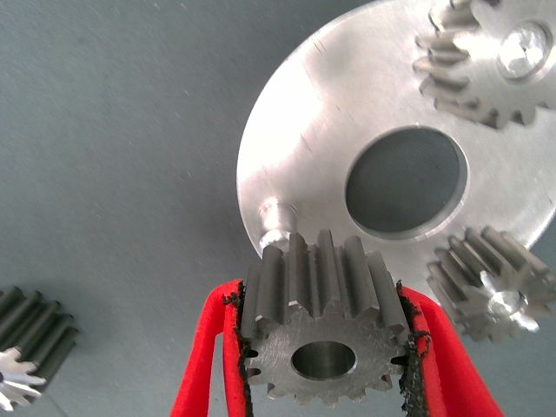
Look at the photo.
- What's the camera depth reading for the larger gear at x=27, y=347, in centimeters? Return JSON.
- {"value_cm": 15.3}
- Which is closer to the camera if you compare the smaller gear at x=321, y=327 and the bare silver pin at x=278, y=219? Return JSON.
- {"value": "smaller gear"}
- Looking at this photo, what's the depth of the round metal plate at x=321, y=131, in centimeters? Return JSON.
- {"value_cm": 12.5}
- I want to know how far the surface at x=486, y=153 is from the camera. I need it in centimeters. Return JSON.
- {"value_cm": 13.5}
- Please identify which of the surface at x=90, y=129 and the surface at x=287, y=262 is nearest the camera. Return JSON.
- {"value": "surface at x=287, y=262"}
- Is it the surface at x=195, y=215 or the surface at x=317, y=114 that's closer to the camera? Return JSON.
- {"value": "surface at x=317, y=114"}
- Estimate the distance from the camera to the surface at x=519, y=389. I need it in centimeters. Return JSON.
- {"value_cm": 21.8}
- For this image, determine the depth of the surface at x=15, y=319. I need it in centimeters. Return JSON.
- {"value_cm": 15.5}
